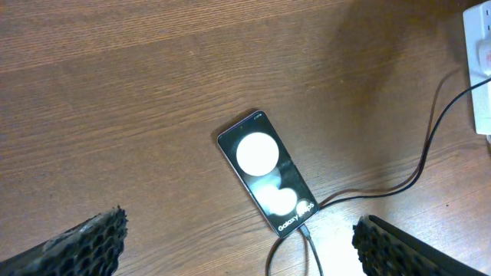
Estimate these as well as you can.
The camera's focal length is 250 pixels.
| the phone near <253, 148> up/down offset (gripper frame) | 7.8 centimeters down |
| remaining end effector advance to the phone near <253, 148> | 20.8 centimeters |
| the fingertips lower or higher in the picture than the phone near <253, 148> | lower |
